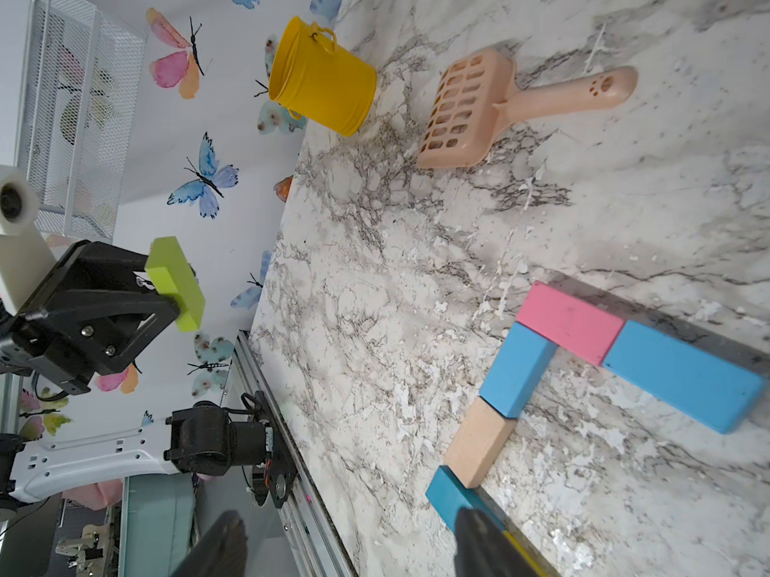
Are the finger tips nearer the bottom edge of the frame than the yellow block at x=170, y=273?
yes
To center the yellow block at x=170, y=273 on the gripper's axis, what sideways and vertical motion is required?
0.106 meters left, 0.012 meters up
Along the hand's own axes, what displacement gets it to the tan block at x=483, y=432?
0.102 meters right, 0.099 meters down, 0.147 meters forward
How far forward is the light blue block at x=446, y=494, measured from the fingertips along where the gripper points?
0.141 meters
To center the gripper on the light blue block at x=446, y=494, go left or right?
right
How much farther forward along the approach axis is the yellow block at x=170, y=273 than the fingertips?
0.152 meters
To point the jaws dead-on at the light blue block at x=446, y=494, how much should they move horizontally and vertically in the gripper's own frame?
0.081 meters right, 0.153 meters down
